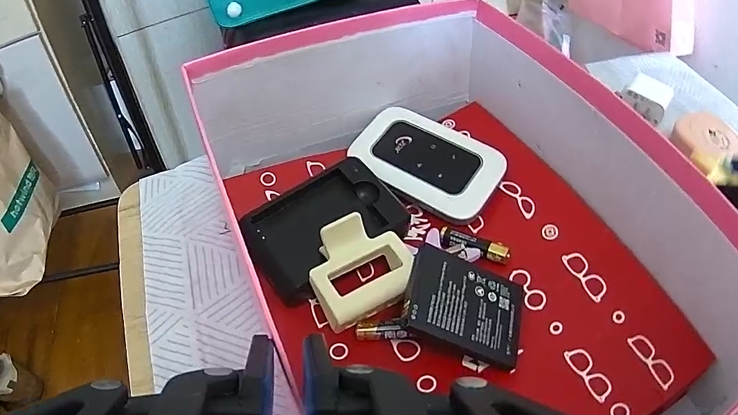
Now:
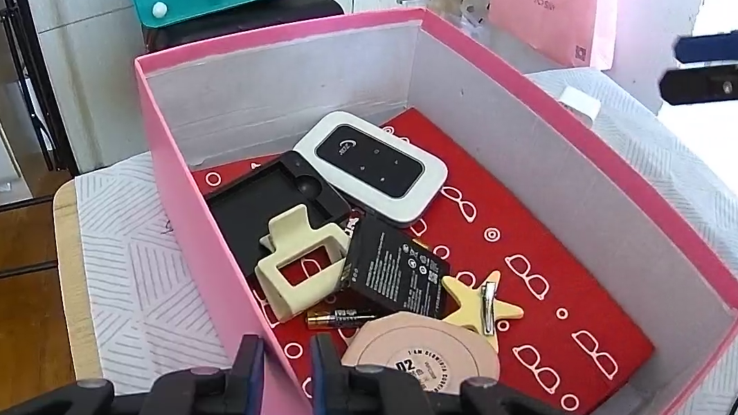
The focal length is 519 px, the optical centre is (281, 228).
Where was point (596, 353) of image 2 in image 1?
[652, 361]
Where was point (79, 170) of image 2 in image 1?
[160, 169]
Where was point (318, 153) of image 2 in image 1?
[373, 151]
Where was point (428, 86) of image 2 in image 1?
[487, 79]
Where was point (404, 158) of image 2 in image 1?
[462, 153]
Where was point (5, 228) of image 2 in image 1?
[94, 226]
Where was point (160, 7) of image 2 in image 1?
[234, 7]
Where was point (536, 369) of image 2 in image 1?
[587, 375]
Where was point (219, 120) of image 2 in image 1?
[275, 120]
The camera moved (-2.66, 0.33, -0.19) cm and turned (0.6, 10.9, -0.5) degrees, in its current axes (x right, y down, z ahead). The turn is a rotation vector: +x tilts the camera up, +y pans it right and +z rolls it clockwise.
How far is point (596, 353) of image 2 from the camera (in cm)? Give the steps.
Same point in image 1: (652, 361)
Lens distortion: too large to triangulate
Estimated depth ≈ 23.4 cm
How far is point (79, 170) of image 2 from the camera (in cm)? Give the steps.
Same point in image 1: (160, 169)
Lens distortion: too large to triangulate
Estimated depth ≈ 116.9 cm
